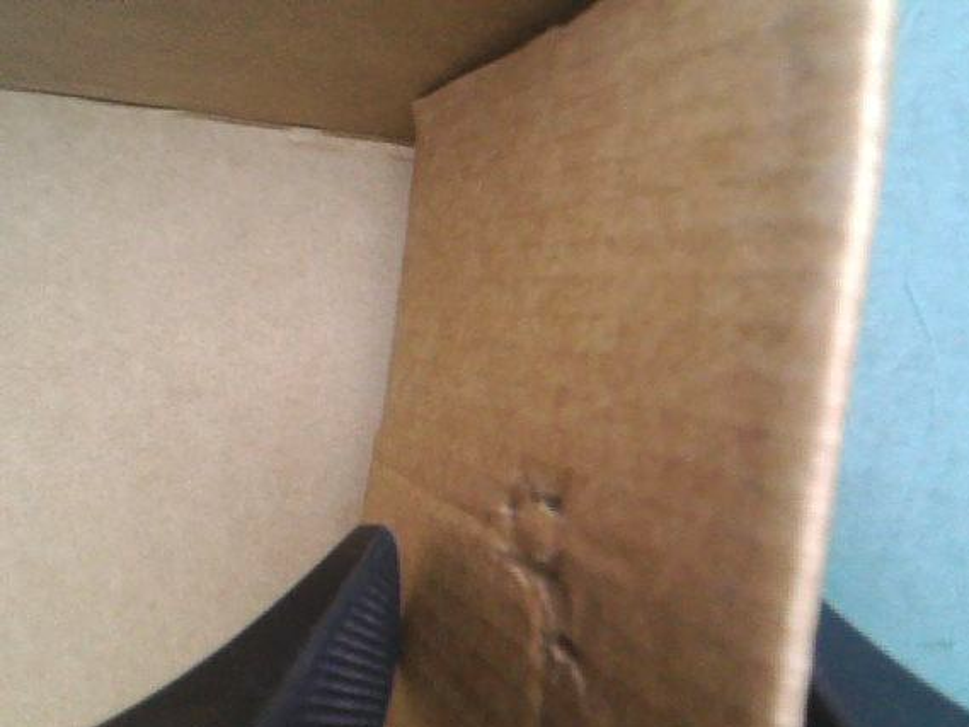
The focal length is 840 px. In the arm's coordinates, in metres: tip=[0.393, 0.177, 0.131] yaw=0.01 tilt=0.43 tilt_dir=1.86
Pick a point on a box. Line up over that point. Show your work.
Box: at (637, 234)
Spot straight below the gripper: (552, 590)
Gap right in the image ≈ 0.012 m
Gap up in the image ≈ 0.044 m
Image right, in the arm's axes = (cos(yaw), sin(yaw)) = (cos(0.01), sin(0.01)) = (1.000, 0.010)
Image up, in the arm's axes = (-sin(yaw), cos(yaw)) = (-0.010, 1.000)
Move = gap right × image right + gap up × image up = 0.012 × (1.000, 0.010) + 0.044 × (-0.010, 1.000) = (0.012, 0.044) m
Goal = tip + move = (0.393, 0.177) + (0.012, 0.044) = (0.405, 0.221) m
Distance to move = √(0.012² + 0.044²) = 0.046 m
Lined up before the move (within 0.02 m)? 0.046 ≥ 0.02, so no
